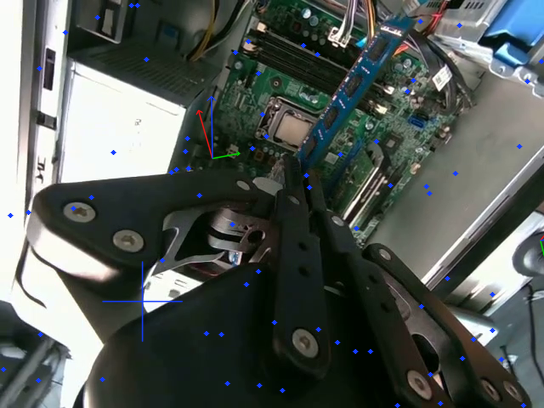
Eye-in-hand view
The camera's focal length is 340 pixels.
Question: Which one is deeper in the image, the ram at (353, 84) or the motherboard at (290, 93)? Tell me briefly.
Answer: The motherboard, by depth.

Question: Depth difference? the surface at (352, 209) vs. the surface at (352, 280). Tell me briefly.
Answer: Close to 10.0 inches.

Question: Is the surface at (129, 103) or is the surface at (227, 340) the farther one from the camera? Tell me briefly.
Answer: The surface at (129, 103).

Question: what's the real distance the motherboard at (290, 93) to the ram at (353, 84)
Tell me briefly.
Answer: About 8.6 inches, straight-line.

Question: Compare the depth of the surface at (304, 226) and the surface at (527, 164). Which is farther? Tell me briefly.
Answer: Looks like the surface at (527, 164).

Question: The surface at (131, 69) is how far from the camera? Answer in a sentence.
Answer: The camera is 9.8 inches from the surface at (131, 69).

